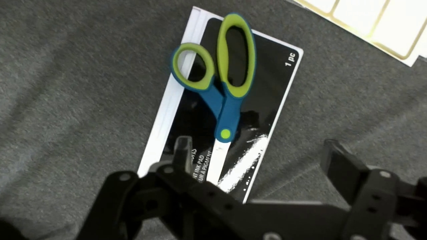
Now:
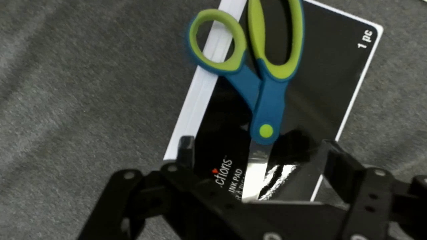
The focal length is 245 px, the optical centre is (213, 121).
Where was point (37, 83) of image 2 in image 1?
[60, 88]
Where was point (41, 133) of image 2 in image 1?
[65, 127]
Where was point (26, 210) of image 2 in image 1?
[52, 187]
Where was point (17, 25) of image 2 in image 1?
[43, 40]
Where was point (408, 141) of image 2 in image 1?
[340, 135]
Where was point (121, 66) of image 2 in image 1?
[130, 76]
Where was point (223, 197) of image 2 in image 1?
on the gripper
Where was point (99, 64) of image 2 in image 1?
[112, 73]
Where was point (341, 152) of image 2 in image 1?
on the gripper
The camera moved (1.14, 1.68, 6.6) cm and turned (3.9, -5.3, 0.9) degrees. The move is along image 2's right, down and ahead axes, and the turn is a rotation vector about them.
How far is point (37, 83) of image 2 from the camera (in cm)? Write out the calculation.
Match in image 1: (60, 88)
Lens distortion: small
Without the rotation = (60, 88) rotated by (-3.9, 5.3, -0.9) degrees = (90, 108)
Disparity in x = 90 - 37 = 53 px
Pixels from centre = 90 - 213 = -123 px
Depth = (focal length * move right - pixels from centre * move ahead) / disparity = (245 * 1.14 - (-123) * 6.6) / 53 = (279.3 - (-811.8)) / 53 = 1091.1 / 53 = 20.6 cm
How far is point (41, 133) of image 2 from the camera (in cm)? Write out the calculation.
Match in image 1: (65, 127)
Lens distortion: small
Without the rotation = (65, 127) rotated by (-3.9, 5.3, -0.9) degrees = (94, 145)
Disparity in x = 94 - 41 = 53 px
Pixels from centre = 94 - 213 = -119 px
Depth = (focal length * move right - pixels from centre * move ahead) / disparity = (245 * 1.14 - (-119) * 6.6) / 53 = (279.3 - (-785.4)) / 53 = 1064.7 / 53 = 20.1 cm
